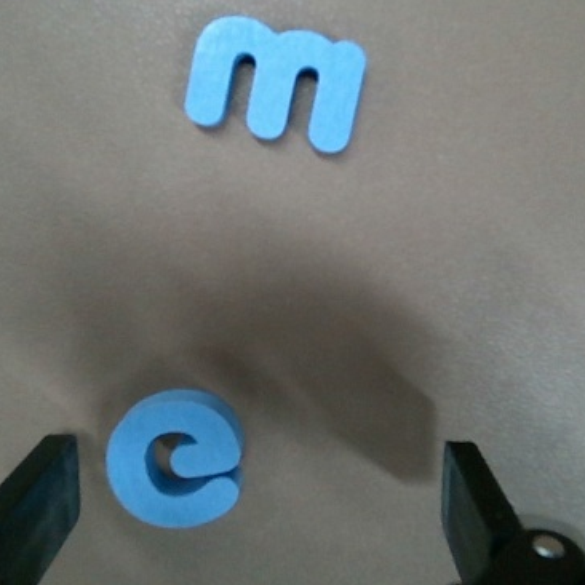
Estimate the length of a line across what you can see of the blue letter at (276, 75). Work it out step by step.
True span: about 2.3 cm
Edges: (263, 137), (286, 33)
Span in the image = sqrt((286 - 263)^2 + (137 - 33)^2) = 107 px
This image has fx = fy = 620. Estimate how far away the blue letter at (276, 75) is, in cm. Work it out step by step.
Distance = focal length * true span / span in the image = 620 * 2.3 / 107 = 13.3 cm
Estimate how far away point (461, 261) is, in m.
0.148
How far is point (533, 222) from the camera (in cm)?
14.8
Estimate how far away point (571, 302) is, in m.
0.151
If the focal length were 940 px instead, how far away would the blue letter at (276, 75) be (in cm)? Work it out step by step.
Distance = focal length * true span / span in the image = 940 * 2.3 / 107 = 20.2 cm
